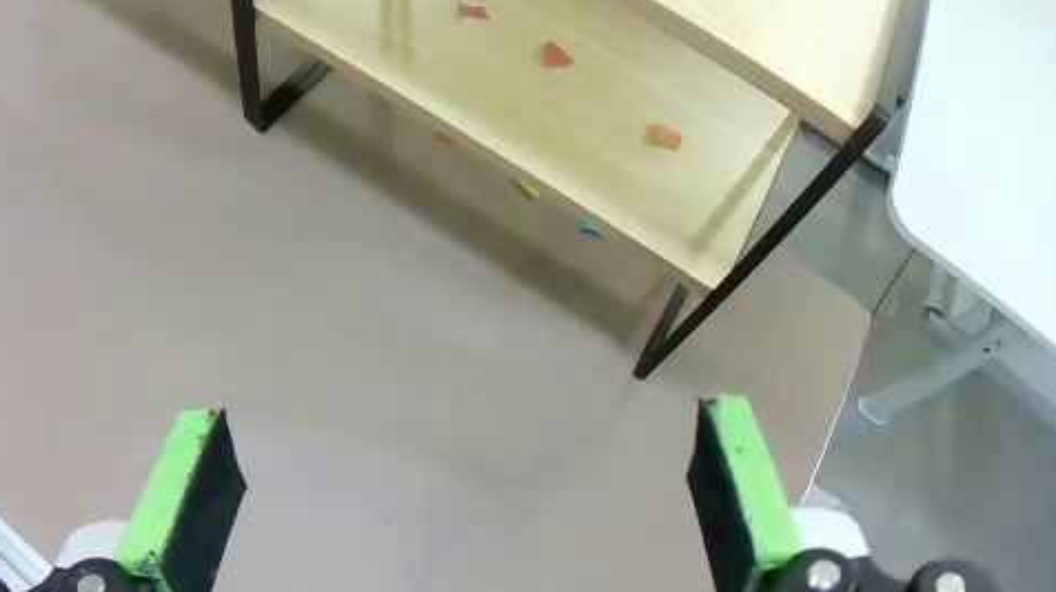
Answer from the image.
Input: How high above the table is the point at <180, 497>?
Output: Its height is 0.47 metres.
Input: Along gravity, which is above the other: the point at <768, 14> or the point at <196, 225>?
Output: It's the point at <768, 14>.
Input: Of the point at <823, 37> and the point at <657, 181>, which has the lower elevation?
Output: It's the point at <657, 181>.
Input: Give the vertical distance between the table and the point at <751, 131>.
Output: Its height is 0.16 metres.
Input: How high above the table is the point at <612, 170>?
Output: It's 0.16 metres up.
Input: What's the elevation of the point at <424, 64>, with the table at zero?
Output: It's 0.16 metres up.
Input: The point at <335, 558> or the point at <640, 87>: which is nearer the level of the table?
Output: The point at <335, 558> is lower.
